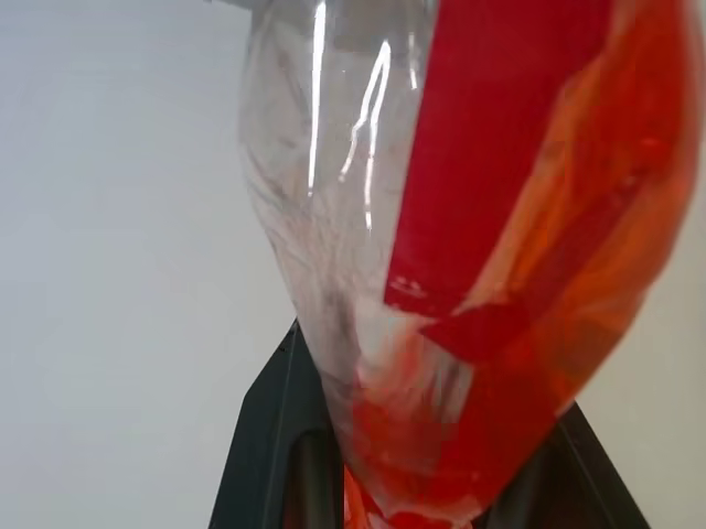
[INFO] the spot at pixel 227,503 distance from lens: 55mm
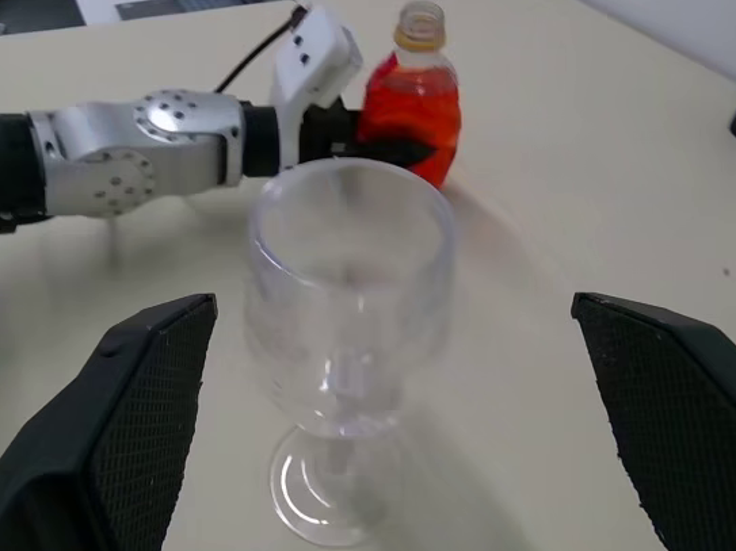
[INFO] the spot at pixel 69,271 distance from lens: 353mm
